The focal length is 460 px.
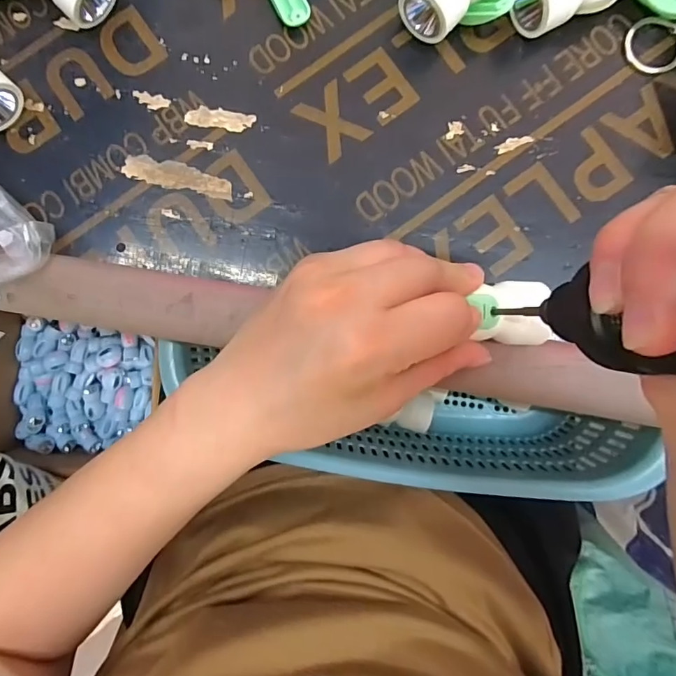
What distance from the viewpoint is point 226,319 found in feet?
0.731

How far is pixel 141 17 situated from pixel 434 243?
0.199 metres

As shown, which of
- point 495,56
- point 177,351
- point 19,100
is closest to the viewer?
point 19,100

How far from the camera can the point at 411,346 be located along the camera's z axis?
6.40 inches

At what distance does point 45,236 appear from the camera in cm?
20.7

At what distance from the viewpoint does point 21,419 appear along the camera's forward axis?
2.647ft

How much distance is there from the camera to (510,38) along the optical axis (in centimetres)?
23.9

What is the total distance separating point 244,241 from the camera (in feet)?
0.757

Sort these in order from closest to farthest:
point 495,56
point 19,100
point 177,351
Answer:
1. point 19,100
2. point 495,56
3. point 177,351

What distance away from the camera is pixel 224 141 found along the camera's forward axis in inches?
8.96

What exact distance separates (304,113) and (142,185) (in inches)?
3.72

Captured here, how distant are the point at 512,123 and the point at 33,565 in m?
0.341

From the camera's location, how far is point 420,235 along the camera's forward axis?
0.240m

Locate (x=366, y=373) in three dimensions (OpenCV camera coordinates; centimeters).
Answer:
(0.8, 1.0, 16.0)

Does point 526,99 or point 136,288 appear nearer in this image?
point 136,288

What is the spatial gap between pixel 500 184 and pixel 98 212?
0.696 feet

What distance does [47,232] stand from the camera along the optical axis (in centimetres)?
20.8

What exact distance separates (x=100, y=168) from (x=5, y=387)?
744 mm

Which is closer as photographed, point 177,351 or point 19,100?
point 19,100

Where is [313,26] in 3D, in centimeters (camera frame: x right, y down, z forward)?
(-1.4, -16.9, 22.9)

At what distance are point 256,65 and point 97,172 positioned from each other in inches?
4.05

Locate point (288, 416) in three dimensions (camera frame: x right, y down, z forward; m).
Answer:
(-0.021, 0.029, 0.182)
